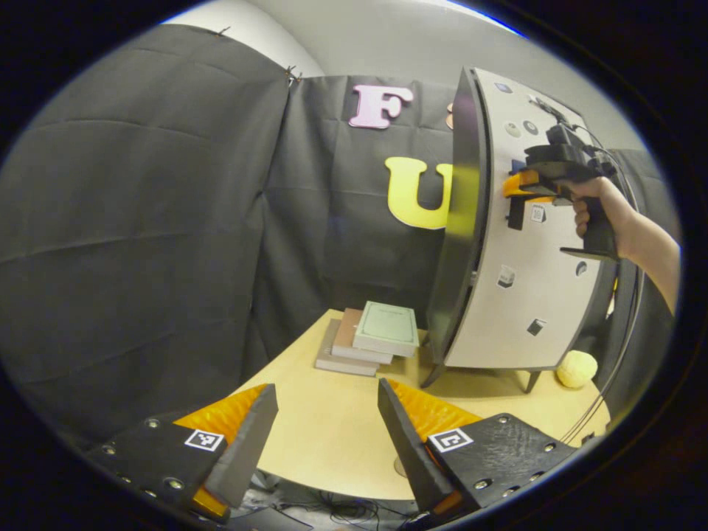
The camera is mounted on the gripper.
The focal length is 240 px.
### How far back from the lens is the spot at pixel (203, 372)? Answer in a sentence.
I'd say 0.715 m.

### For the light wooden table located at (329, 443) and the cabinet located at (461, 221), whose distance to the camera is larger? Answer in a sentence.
That's the cabinet.

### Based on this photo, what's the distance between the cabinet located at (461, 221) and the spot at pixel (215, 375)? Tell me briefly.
Just about 1.092 m.

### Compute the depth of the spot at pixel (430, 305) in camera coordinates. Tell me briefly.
Depth: 0.738 m.

